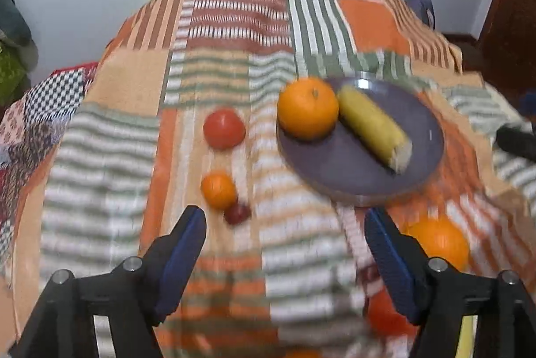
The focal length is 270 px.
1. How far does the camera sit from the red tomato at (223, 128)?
Around 28.9 cm
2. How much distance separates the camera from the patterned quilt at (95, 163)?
Around 23.7 cm
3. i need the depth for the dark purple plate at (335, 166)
Around 27.8 cm
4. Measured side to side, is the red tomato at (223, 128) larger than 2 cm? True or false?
True
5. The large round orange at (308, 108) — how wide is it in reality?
Around 6.5 cm
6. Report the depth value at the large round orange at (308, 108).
Around 27.3 cm
